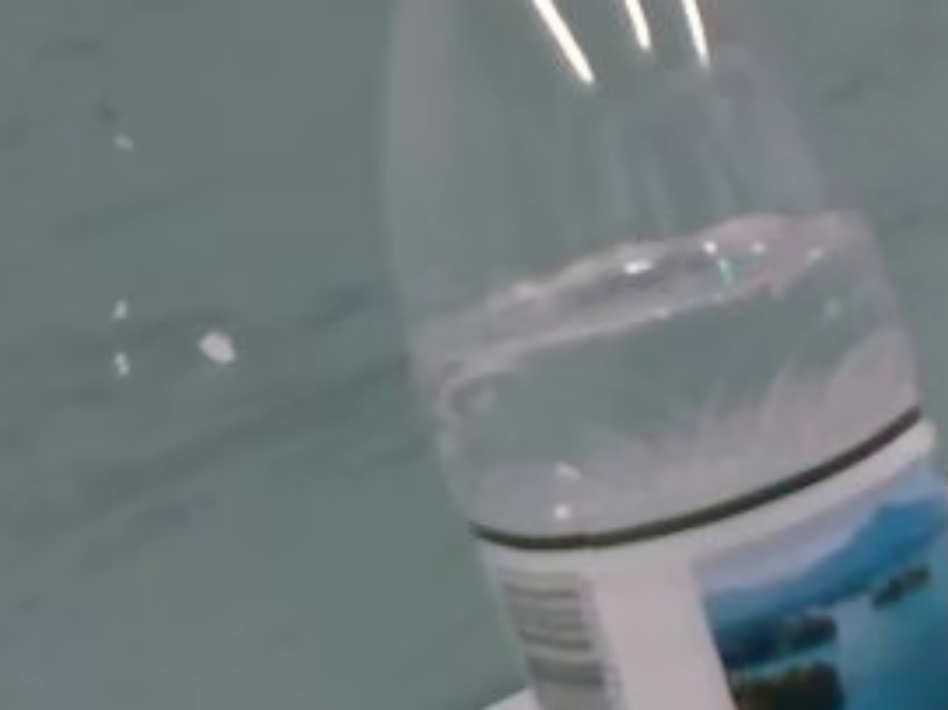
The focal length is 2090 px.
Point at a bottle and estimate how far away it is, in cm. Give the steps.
Location: (659, 351)
Edges: (459, 506), (909, 363)
Span in pixels = √((909 - 459)² + (506 - 363)²) = 472 px
Physical span ≈ 6.0 cm
Depth = focal length × physical span / span in pixels = 2090 × 6.0 / 472 = 26.6 cm
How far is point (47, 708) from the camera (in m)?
0.547
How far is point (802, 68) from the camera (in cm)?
61.4
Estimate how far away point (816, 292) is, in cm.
25.8
